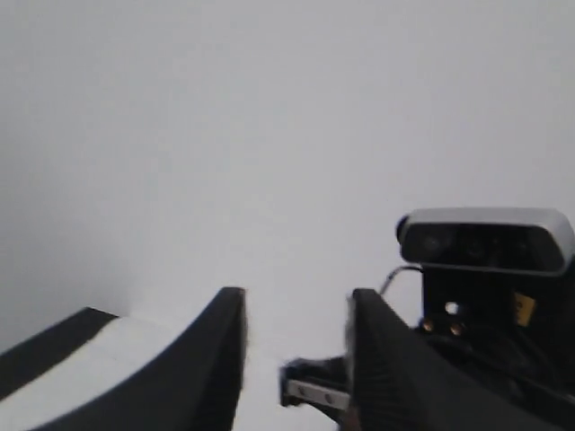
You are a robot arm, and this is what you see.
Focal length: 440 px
Question: Tell me how far it is between the point at x=158, y=384 and the point at x=448, y=180. (in cm) Roughly is fine.
Answer: 50 cm

Question: How far away does the point at x=56, y=153 sit from the point where this was shot (cm)? Roughly is fine.
Answer: 67 cm

Question: What's the camera's distance to the point at x=90, y=127 (cm)? Roughly is fine.
Answer: 64 cm

